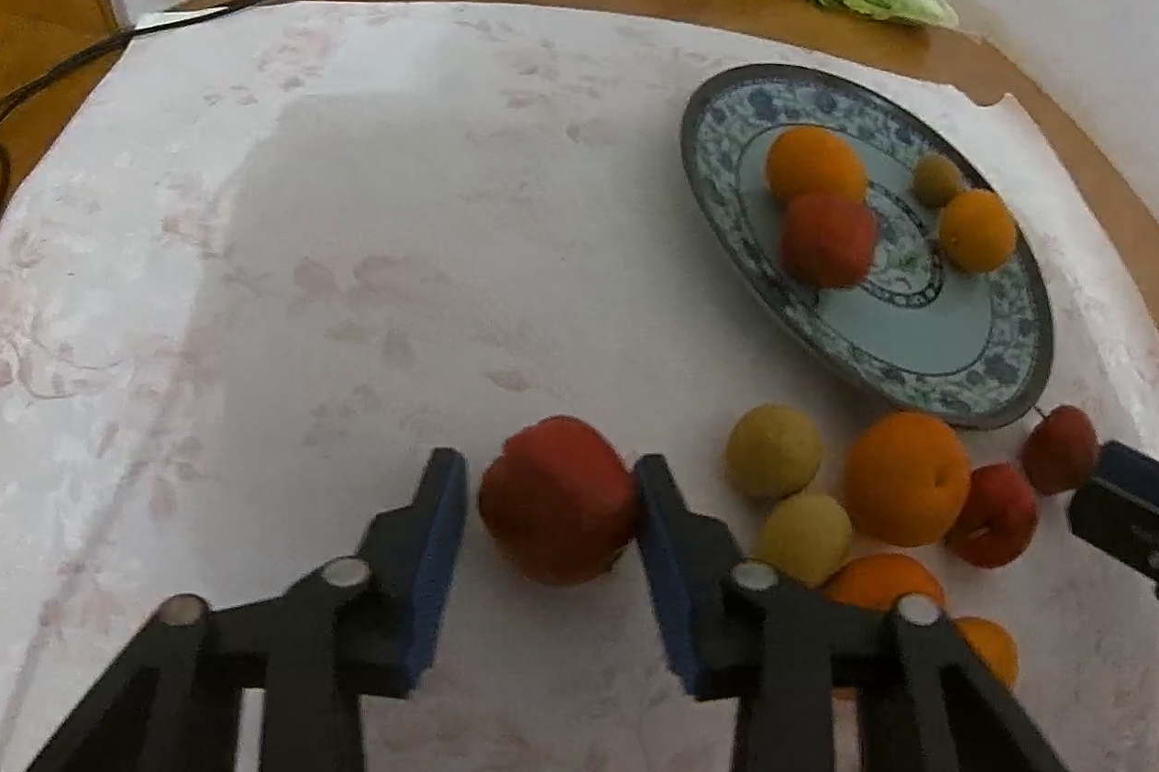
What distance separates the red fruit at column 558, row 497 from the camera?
roughly 10 centimetres
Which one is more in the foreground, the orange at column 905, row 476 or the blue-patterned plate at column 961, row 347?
the orange
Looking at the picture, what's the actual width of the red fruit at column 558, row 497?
roughly 3 centimetres
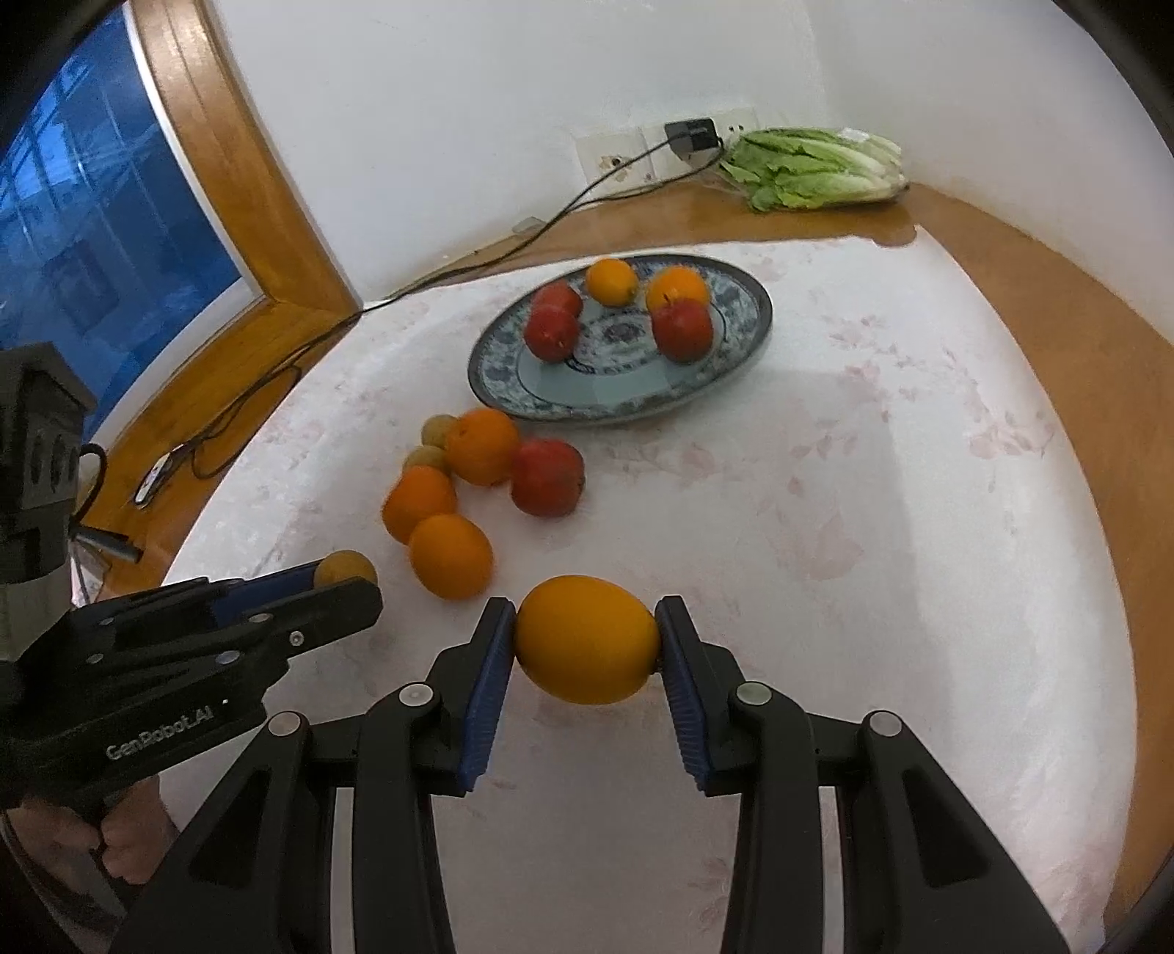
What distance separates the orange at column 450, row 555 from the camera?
roughly 16 centimetres
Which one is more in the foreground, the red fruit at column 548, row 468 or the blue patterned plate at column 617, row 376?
the red fruit
